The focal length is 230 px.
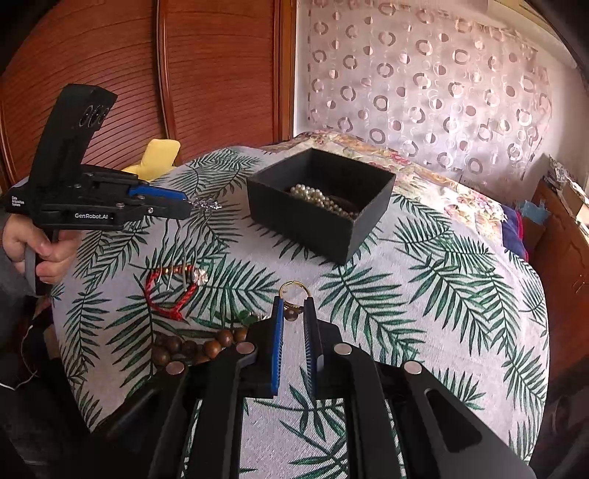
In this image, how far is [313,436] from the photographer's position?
4.39 inches

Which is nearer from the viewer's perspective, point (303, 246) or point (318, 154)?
point (303, 246)

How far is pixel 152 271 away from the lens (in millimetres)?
213

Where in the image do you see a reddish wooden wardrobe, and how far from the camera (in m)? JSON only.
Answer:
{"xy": [206, 74], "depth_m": 0.735}

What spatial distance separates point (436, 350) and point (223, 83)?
3.937 feet

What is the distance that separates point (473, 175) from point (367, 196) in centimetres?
195.0

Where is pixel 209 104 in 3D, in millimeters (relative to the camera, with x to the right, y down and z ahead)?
(-389, -667, 845)

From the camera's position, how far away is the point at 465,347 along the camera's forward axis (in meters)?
0.146

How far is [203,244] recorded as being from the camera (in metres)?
0.243

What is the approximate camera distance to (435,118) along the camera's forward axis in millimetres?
1380

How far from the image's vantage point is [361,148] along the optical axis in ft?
4.137

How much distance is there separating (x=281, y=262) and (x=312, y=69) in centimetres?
230.5

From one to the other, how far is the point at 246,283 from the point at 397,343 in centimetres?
14.4

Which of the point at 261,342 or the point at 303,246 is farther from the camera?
the point at 303,246

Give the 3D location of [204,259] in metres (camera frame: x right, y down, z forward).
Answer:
(-0.093, 0.011, 0.227)

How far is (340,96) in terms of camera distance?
175.8cm

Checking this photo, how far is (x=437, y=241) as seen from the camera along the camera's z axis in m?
0.248

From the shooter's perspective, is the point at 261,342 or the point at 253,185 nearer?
the point at 261,342
